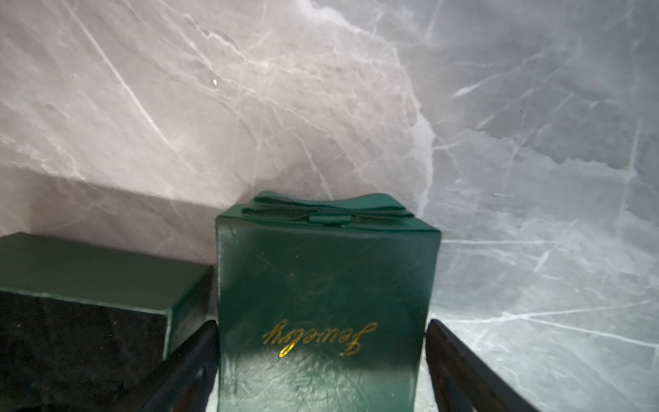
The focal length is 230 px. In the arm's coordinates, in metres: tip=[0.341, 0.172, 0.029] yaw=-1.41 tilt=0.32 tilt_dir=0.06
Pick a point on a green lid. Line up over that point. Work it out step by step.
Green lid: at (325, 285)
Spot straight below the gripper: (323, 332)
Error right in the image ~ 0.000 m
Error up in the image ~ 0.021 m
Image right, in the arm's axes = (cos(yaw), sin(yaw)) = (cos(-1.41), sin(-1.41)) = (0.160, -0.987)
Image up, in the arm's axes = (-sin(yaw), cos(yaw)) = (0.987, 0.160)
Move = error right * image right + error up * image up = 0.000 * (0.160, -0.987) + 0.021 * (0.987, 0.160) = (0.021, 0.003) m
Goal = tip + move = (0.341, 0.172) + (0.021, 0.003) = (0.362, 0.175) m
Length of the move = sqrt(0.021**2 + 0.003**2) = 0.021 m
Lined up already (within 0.02 m)? 0.021 >= 0.02, so no
